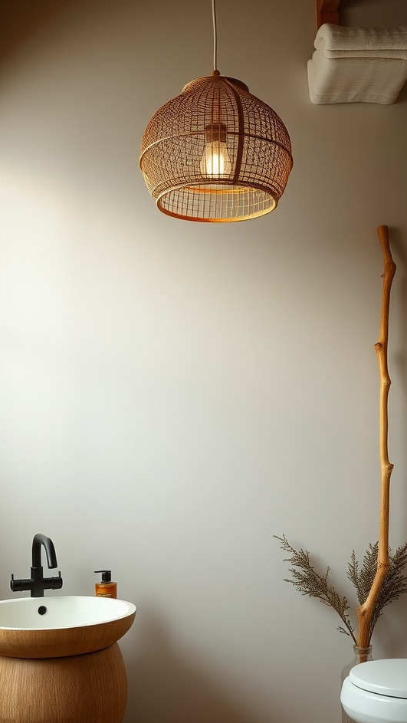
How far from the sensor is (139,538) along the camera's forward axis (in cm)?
238

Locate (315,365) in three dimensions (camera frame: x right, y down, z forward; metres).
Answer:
(0.41, 0.01, 2.48)

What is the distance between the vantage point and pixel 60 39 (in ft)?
8.43

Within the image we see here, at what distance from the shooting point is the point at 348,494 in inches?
96.1

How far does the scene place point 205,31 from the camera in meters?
2.60

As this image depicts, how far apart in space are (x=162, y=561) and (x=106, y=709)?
2.07 feet

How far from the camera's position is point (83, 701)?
176 centimetres

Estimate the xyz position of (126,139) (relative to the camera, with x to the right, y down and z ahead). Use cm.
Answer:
(-29, -82, 254)

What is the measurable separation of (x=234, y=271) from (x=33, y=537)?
1.17 metres

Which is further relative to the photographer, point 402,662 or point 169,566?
point 169,566

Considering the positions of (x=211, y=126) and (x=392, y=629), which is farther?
(x=392, y=629)

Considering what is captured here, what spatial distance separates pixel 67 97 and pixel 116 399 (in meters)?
1.13

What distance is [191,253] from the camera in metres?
2.50

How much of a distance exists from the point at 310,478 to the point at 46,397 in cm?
98

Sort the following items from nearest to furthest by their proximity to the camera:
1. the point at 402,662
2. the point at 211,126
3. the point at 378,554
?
the point at 211,126 → the point at 402,662 → the point at 378,554

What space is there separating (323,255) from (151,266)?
0.63m

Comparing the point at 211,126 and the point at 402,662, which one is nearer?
the point at 211,126

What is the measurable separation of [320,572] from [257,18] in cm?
206

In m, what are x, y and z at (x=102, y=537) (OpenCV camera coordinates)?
(-0.35, 0.61, 2.38)

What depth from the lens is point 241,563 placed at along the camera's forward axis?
7.86ft

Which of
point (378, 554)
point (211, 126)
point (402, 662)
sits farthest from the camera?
point (378, 554)

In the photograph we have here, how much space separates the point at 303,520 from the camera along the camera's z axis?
7.95ft

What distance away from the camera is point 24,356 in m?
2.44
